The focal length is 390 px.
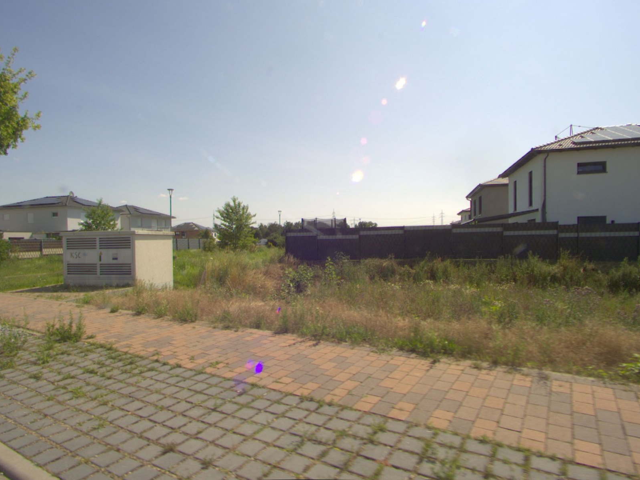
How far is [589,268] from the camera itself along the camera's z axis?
18.5 metres

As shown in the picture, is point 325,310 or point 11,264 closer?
point 325,310

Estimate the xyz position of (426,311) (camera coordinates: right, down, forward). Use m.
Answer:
(3.29, 2.16, 12.35)

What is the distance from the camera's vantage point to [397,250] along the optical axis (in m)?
22.3

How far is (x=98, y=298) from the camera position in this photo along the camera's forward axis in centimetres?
890

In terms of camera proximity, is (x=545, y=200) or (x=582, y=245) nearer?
(x=582, y=245)

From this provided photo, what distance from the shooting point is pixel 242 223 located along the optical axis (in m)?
30.8

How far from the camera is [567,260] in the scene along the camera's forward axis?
735 inches

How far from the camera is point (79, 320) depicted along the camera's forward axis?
276 inches

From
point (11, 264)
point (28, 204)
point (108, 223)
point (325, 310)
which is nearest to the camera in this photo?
point (325, 310)

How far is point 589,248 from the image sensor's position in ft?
65.4

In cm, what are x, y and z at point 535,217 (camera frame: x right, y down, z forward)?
(1337, -135, 2505)

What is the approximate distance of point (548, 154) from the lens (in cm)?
2354

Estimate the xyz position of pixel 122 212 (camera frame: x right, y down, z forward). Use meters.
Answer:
(-28.39, -3.75, 55.32)

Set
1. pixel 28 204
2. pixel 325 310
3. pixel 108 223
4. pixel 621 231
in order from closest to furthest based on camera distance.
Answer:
pixel 325 310 < pixel 621 231 < pixel 108 223 < pixel 28 204

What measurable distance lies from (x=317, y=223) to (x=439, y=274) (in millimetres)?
8008

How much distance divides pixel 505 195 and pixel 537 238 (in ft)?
60.6

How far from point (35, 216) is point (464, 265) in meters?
51.2

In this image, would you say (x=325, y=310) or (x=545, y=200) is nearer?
(x=325, y=310)

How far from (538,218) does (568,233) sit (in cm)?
440

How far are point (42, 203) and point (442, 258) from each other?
49503 mm

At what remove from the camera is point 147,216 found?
64395 millimetres

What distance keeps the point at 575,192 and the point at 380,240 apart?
11.6 m
